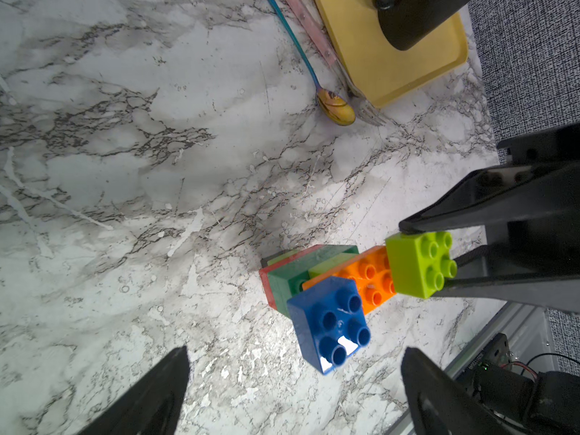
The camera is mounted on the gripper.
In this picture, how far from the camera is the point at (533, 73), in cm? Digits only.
45.6
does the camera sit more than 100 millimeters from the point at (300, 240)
yes
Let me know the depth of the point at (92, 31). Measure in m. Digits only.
0.191
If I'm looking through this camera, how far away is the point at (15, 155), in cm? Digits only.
16.7
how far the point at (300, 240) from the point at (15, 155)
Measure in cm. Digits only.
23.0
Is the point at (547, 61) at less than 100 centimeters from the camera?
yes
